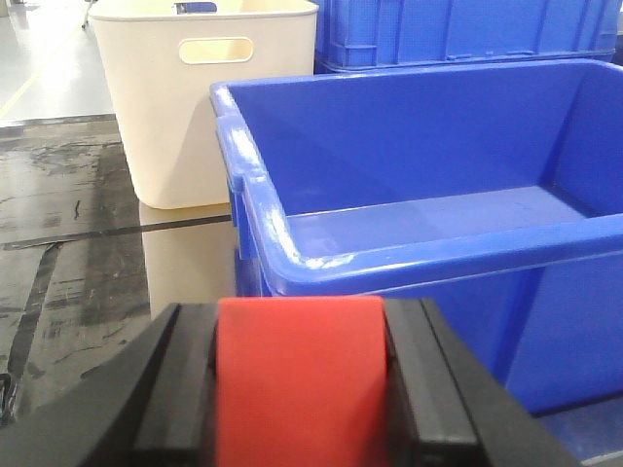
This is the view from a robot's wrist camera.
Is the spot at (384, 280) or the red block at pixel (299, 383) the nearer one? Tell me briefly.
Closer: the red block at pixel (299, 383)
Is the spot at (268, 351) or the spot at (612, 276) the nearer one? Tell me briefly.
Closer: the spot at (268, 351)
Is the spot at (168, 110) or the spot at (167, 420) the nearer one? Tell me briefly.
Closer: the spot at (167, 420)
